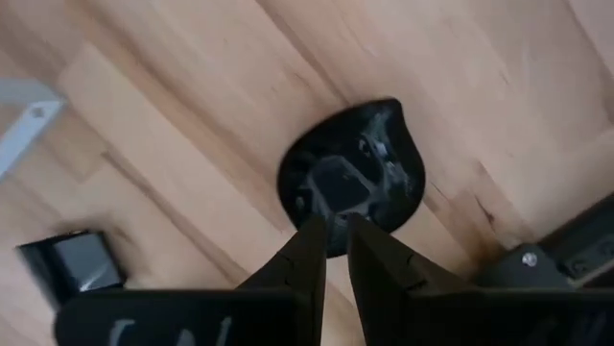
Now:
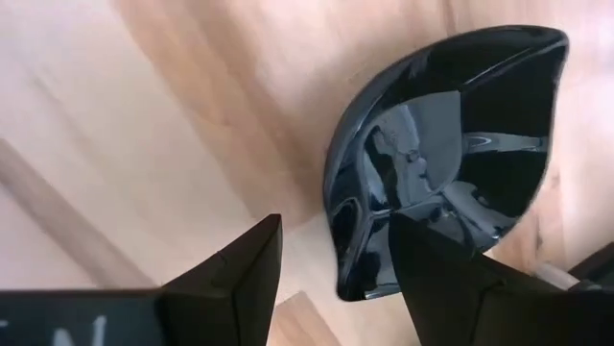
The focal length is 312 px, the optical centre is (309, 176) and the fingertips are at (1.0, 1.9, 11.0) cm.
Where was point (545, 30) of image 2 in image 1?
[385, 102]
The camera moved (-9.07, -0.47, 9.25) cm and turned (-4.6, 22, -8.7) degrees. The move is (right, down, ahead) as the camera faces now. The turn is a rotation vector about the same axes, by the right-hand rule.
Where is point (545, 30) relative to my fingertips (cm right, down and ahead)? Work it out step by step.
Same point in image 1: (385, 102)
Lens distortion: small
With the camera's turn undone = (385, 102) rotated by (4.6, -22, 8.7) degrees = (276, 80)
Parallax in x = 276 - 545 = -269 px
Pixels from centre = 276 - 309 = -33 px
Depth = (focal length × move right - pixels from centre × move ahead) / parallax = (312 × (-9.07) - (-33) × 9.25) / (-269) = (-2829.84 - (-305.25)) / (-269) = -2524.59 / (-269) = 9.4 cm
Right of the camera = (x - centre x) × depth / focal length = (545 - 309) × 9.4 / 312 = 7.1 cm
Down from the camera = (y - centre y) × depth / focal length = (30 - 176) × 9.4 / 312 = -4.4 cm
From the fingertips = (right, down, depth) - fingertips = (7.1, -4.4, 9.4) - (1.0, 1.9, 11.0) = (6.1, -6.3, -1.6) cm
Between the fingers? no
